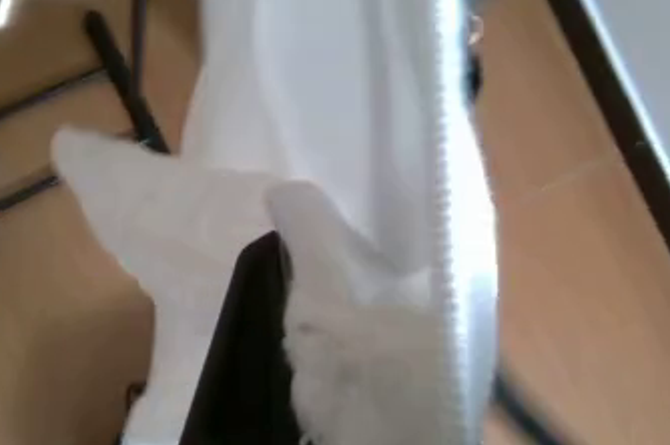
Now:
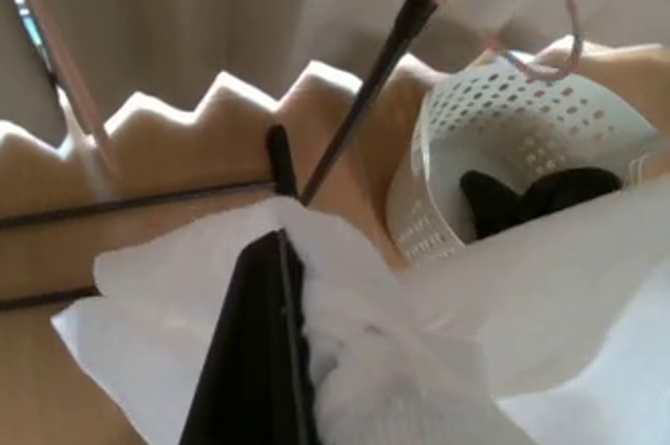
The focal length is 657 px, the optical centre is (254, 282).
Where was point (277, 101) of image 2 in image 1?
out of view
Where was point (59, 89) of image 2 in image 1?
out of view
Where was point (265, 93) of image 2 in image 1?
out of view
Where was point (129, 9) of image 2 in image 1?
out of view
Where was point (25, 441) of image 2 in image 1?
out of view
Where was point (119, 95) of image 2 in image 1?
out of view
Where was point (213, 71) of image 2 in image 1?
out of view
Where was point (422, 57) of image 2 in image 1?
out of view
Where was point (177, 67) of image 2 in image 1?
out of view
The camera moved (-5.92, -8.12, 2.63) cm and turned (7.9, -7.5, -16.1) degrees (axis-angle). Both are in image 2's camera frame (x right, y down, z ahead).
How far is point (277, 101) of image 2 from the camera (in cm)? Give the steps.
Match in image 1: out of view, so can't triangulate
Estimated depth ≈ 139.0 cm
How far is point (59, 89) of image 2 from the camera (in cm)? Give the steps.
Match in image 1: out of view, so can't triangulate
Estimated depth ≈ 115.0 cm
